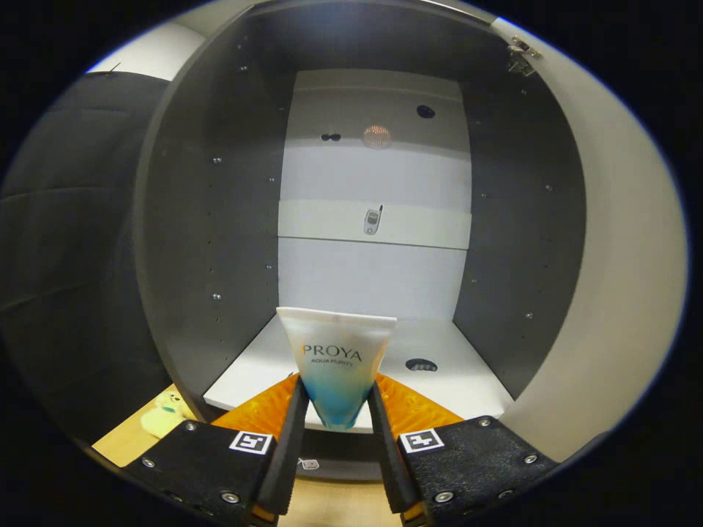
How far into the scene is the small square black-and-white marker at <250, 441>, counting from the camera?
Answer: The small square black-and-white marker at <250, 441> sits about 5.6 cm away.
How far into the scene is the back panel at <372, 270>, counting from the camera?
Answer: The back panel at <372, 270> sits about 42.8 cm away.
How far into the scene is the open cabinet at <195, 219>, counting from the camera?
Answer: The open cabinet at <195, 219> sits about 19.2 cm away.
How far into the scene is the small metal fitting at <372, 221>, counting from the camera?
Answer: The small metal fitting at <372, 221> sits about 41.4 cm away.
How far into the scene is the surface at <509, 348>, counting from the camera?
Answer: The surface at <509, 348> sits about 23.0 cm away.
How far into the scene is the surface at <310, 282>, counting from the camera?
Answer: The surface at <310, 282> sits about 43.9 cm away.
